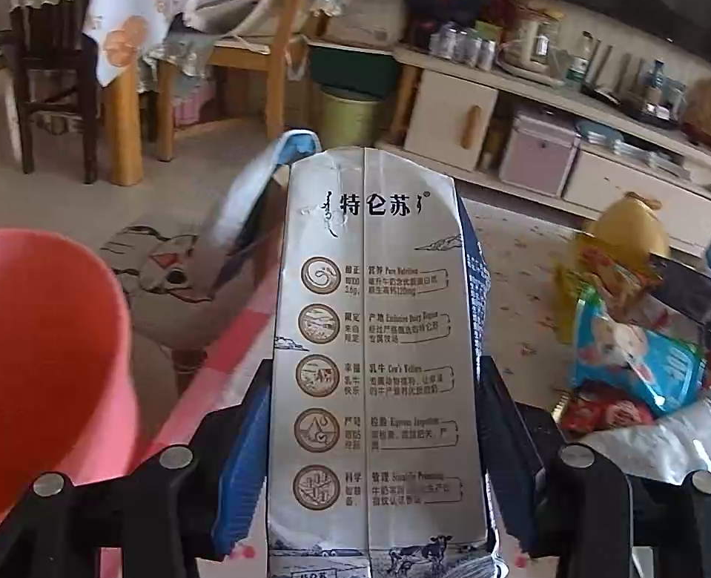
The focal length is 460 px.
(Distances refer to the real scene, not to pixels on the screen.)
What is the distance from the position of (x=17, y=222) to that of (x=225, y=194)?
1.120 metres

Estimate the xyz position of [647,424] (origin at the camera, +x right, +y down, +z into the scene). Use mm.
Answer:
(174, 86, 225)

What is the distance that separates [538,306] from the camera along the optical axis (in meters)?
0.347

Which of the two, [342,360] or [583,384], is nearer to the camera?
[342,360]

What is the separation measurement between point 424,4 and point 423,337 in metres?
1.459

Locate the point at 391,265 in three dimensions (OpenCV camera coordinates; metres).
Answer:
(0.010, -0.006, 0.124)

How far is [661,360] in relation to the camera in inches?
9.98

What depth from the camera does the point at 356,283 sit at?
122 millimetres

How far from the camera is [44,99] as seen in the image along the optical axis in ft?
4.105

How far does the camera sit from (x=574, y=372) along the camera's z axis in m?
0.256

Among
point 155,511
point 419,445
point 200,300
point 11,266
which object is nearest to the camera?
point 155,511

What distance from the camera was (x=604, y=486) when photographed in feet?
0.222

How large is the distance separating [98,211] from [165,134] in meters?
0.389

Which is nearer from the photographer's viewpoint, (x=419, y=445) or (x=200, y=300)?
(x=419, y=445)

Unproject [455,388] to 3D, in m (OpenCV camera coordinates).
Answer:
(0.025, 0.025, 0.110)

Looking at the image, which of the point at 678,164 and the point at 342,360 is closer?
the point at 342,360

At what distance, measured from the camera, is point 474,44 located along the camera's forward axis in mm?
1204

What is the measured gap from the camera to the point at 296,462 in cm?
10.3

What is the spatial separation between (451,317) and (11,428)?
0.343 m

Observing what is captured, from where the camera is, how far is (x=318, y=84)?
148.9 cm

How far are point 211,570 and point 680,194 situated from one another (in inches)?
64.67

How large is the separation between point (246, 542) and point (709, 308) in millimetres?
349

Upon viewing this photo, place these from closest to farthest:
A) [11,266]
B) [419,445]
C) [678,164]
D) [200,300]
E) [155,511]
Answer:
[155,511] → [419,445] → [11,266] → [200,300] → [678,164]
